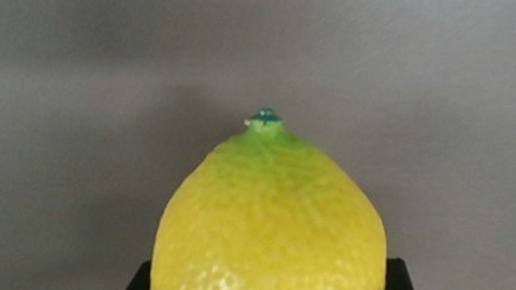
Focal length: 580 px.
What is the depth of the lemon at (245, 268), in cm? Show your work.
True span ≈ 5.2 cm
Edge pixels: (152, 268), (384, 268)
Apparent span = 384 − 152 = 232 px
Distance from the camera = focal length × true span / apparent span = 580 × 5.2 / 232 = 13.0 cm
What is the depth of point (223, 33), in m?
0.21
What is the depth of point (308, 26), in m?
0.21
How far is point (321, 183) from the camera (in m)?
0.14
